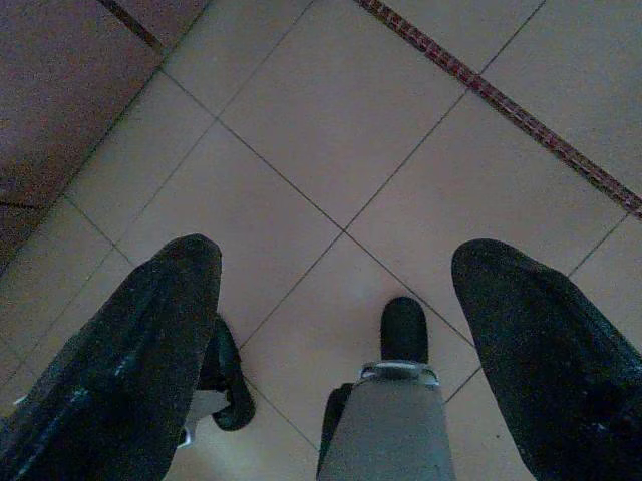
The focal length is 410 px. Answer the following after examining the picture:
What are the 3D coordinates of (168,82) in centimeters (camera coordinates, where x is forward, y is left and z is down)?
(70.6, 26.6, -27.0)

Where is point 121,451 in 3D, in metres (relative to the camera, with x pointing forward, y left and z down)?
(0.061, 0.030, 0.033)

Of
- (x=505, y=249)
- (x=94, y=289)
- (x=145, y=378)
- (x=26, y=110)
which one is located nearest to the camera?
(x=145, y=378)

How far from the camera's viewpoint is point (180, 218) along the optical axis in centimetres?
70.0

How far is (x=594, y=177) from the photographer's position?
1.844ft

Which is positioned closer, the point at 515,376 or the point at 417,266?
the point at 515,376

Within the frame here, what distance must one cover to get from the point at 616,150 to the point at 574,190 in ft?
0.25

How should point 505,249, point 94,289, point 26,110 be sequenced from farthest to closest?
point 94,289, point 26,110, point 505,249

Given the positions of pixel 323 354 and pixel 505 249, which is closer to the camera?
pixel 505 249

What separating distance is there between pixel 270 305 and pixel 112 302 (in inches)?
23.91

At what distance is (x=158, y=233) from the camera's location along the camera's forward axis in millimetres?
707

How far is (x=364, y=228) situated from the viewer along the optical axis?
0.63 metres

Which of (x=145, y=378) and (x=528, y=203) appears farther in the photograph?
(x=528, y=203)

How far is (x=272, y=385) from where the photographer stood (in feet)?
2.16

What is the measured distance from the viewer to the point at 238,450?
0.67 m

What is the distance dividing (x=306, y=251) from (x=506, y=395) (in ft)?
1.89

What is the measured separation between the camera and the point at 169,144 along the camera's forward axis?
0.71 m

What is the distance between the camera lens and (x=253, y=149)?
0.67m

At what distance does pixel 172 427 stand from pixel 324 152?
23.62 inches

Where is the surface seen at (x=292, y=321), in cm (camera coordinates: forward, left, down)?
(65.8, 4.3, 14.1)

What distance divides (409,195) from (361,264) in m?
0.13

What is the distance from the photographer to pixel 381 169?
2.052 ft

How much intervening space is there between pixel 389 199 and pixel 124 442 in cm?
58.5
